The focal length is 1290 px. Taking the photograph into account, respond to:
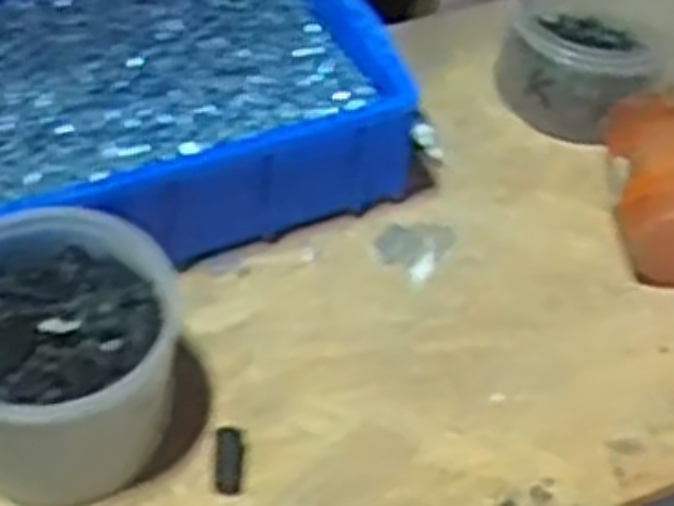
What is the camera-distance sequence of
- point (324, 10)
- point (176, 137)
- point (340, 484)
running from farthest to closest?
point (324, 10)
point (176, 137)
point (340, 484)

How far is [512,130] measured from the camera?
83.7 cm

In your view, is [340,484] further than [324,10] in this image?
No

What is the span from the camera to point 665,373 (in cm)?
69.3

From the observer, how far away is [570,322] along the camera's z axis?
713 millimetres

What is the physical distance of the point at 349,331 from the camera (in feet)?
2.320

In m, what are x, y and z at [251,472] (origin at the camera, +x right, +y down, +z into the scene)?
(-0.042, 0.107, 0.640)

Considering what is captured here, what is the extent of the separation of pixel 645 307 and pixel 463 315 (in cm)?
10.4

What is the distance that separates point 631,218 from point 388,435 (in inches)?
7.46

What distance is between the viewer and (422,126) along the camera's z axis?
784mm

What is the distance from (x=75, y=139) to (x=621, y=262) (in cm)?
31.2

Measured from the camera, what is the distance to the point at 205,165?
66.7 cm

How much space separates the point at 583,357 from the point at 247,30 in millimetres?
280

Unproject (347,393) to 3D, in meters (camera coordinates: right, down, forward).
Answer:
(0.006, 0.072, 0.671)

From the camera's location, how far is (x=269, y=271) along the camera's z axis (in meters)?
0.729

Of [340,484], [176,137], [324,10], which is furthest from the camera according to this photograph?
[324,10]

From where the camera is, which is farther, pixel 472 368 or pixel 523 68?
pixel 523 68

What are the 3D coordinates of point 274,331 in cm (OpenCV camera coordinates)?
(-3.3, 4.2, 69.9)

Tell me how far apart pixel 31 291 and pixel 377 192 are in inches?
8.61

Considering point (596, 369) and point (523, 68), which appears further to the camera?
point (523, 68)

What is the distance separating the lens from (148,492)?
0.621 meters

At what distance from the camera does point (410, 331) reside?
0.706 meters

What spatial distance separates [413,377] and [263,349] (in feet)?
0.264
